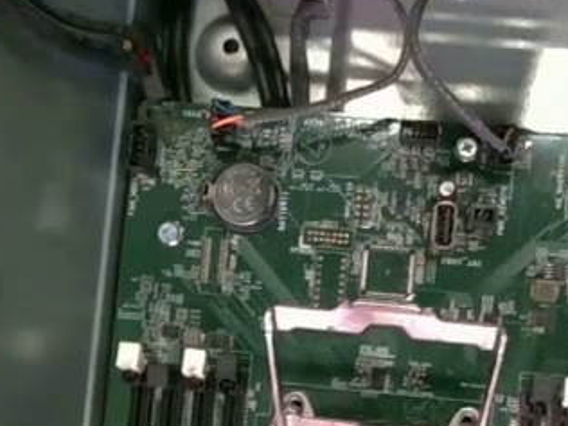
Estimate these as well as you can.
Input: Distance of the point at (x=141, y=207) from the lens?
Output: 0.25 meters
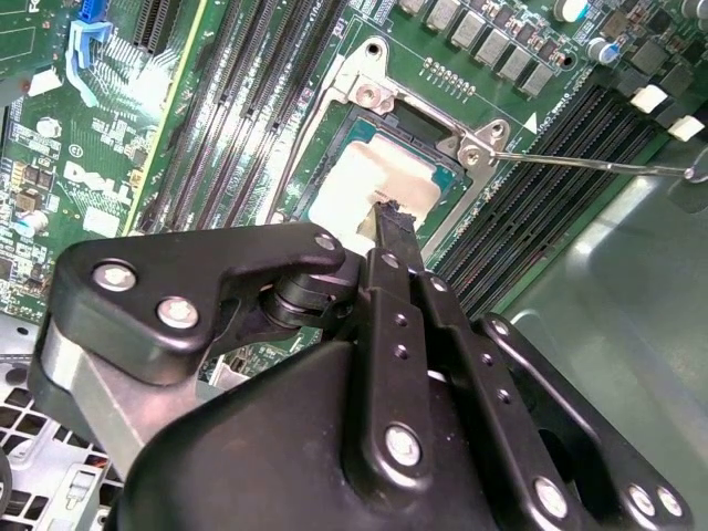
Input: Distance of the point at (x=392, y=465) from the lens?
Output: 0.06 meters
